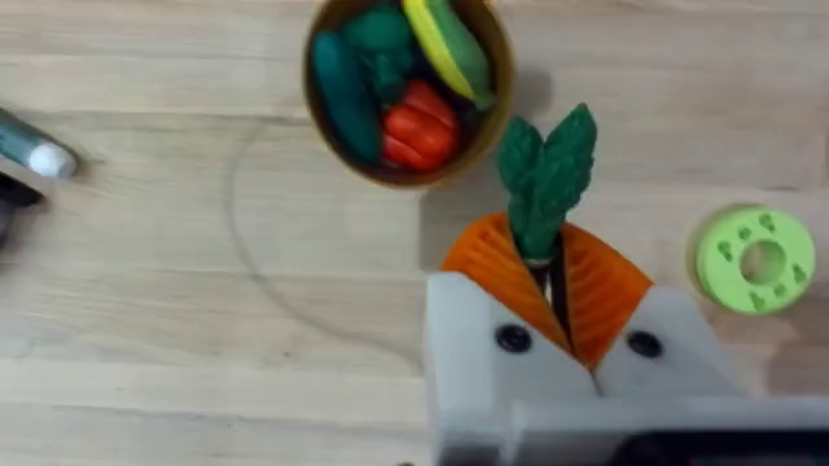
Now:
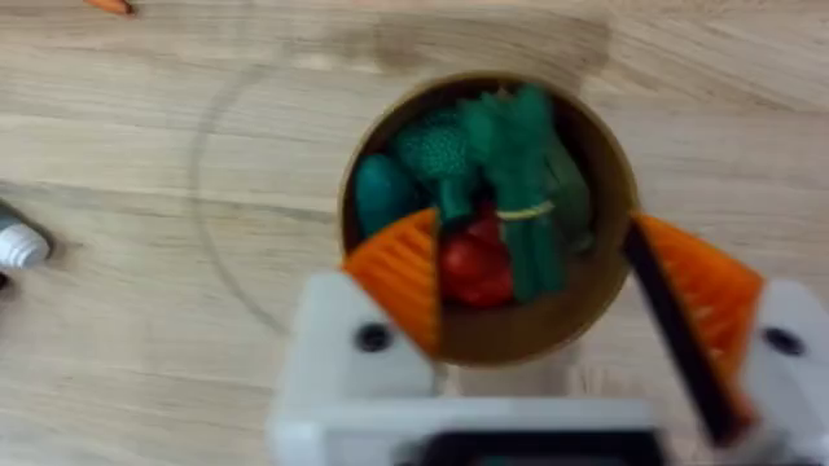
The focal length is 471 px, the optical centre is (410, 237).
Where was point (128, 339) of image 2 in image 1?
[144, 238]
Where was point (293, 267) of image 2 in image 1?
[278, 165]
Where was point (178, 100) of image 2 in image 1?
[175, 35]
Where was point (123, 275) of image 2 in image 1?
[137, 183]
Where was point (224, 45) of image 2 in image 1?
out of view
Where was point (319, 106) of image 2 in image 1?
[291, 32]
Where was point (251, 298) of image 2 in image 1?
[245, 194]
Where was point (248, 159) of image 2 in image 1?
[235, 79]
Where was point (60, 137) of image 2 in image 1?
[78, 73]
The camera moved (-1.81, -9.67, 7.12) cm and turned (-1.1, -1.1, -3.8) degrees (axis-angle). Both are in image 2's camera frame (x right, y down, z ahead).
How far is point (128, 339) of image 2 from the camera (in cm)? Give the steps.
In image 1: (144, 238)
Lens distortion: small
With the camera's turn undone = (144, 238) rotated by (1.1, 1.1, 3.8) degrees = (156, 212)
Disparity in y = 212 - 339 = -127 px
Pixels from centre = 212 - 237 = -25 px
Depth = (focal length * move down - pixels from centre * move ahead) / disparity = (471 * (-9.67) - (-25) * 7.12) / (-127) = (-4554.57 - (-178)) / (-127) = -4376.57 / (-127) = 34.5 cm
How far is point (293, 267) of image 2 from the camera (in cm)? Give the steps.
In image 1: (278, 165)
Lens distortion: small
With the camera's turn undone = (278, 165) rotated by (1.1, 1.1, 3.8) degrees = (293, 148)
Disparity in y = 148 - 267 = -119 px
Pixels from centre = 148 - 237 = -89 px
Depth = (focal length * move down - pixels from centre * move ahead) / disparity = (471 * (-9.67) - (-89) * 7.12) / (-119) = (-4554.57 - (-633.68)) / (-119) = -3920.89 / (-119) = 32.9 cm
